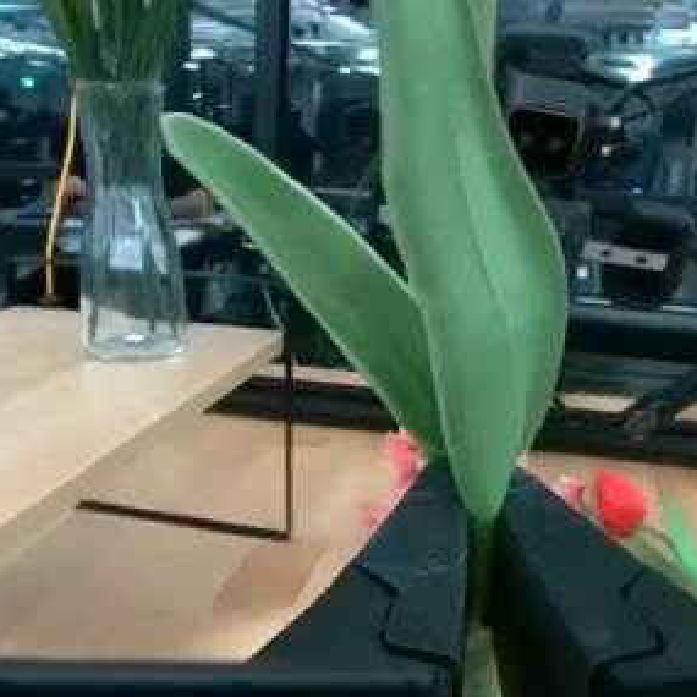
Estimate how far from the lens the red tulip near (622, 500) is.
56.7 centimetres
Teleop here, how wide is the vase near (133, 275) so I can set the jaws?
4.4 centimetres
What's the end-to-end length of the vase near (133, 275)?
14.3 centimetres
